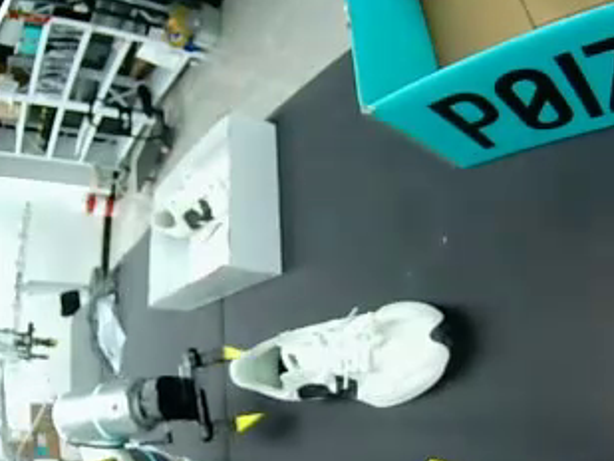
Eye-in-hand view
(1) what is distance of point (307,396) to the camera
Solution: roughly 48 centimetres
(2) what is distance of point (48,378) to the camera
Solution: roughly 363 centimetres
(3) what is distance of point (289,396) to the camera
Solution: roughly 49 centimetres
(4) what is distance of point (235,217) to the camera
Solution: roughly 66 centimetres
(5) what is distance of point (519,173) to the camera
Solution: roughly 39 centimetres
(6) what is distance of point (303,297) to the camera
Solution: roughly 63 centimetres
